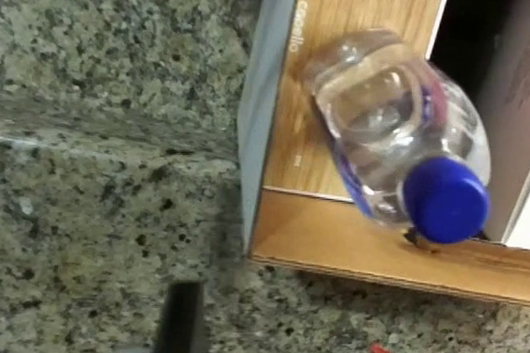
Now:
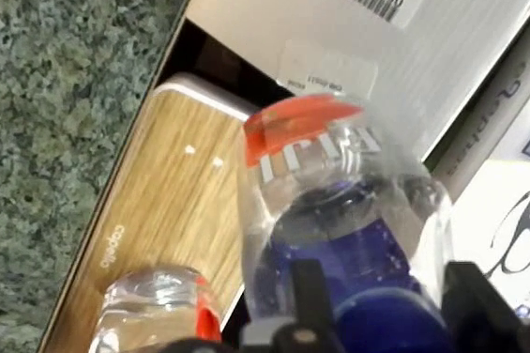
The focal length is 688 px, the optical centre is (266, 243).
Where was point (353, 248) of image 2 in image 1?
moved
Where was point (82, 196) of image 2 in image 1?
[226, 42]
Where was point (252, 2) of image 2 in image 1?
out of view
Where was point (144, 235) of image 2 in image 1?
[327, 6]
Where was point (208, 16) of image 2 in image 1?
out of view
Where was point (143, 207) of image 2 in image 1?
out of view
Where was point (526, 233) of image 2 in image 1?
out of view
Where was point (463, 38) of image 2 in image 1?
out of view
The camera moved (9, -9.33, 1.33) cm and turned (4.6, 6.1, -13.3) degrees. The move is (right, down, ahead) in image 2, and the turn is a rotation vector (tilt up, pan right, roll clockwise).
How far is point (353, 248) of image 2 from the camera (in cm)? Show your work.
Same point in image 1: it moved, so can't triangulate
Depth ≈ 17.7 cm
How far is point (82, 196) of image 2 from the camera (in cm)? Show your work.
Same point in image 1: (226, 42)
Lens distortion: small
Corrected for the turn = (226, 42) rotated by (-4.6, -6.1, 13.3) degrees = (195, 87)
Shift in x = 195 − 82 = 113 px
Pixels from centre = 195 − 266 = -71 px
Depth = (focal length × move right − pixels from centre × move ahead) / shift = (688 × 9 − (-71) × 1.33) / 113 = (6192 − (-94.43)) / 113 = 6286.43 / 113 = 55.6 cm
